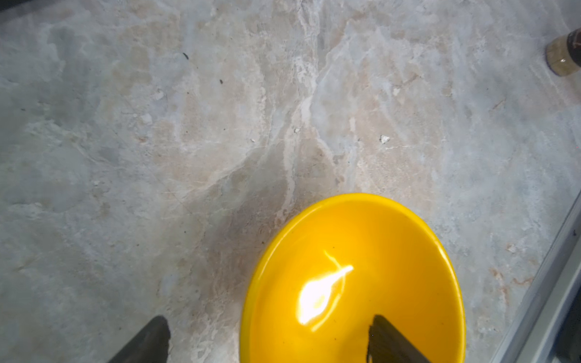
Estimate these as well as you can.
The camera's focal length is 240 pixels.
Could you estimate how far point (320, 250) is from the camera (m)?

0.136

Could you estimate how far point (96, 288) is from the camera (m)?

0.120

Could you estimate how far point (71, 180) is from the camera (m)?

0.123

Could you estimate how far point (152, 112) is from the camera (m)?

0.144

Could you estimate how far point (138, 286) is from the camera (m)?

0.127

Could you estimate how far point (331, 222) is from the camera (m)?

0.122

